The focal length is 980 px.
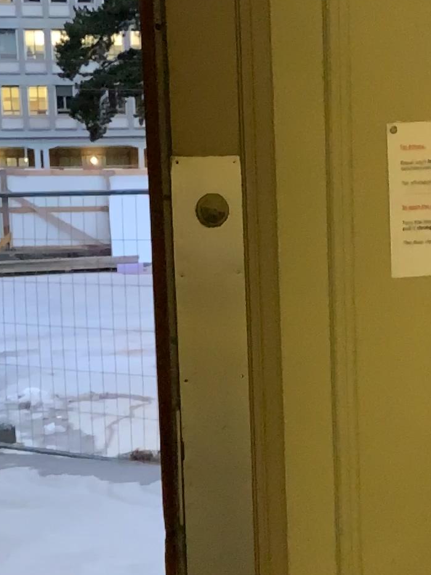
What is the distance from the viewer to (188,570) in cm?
184

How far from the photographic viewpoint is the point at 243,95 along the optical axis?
1804mm

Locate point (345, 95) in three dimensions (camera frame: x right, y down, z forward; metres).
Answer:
(0.24, -0.36, 1.83)

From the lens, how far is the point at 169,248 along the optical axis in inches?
72.7

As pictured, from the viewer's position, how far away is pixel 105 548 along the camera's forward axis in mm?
4481

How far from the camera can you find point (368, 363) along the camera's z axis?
1.88 meters

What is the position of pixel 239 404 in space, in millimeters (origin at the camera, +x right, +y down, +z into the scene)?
(45, 221, 1843)

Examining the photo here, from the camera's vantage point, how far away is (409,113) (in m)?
1.86

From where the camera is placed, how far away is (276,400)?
1.86m

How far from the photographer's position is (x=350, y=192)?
184 cm

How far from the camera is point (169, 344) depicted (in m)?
1.85
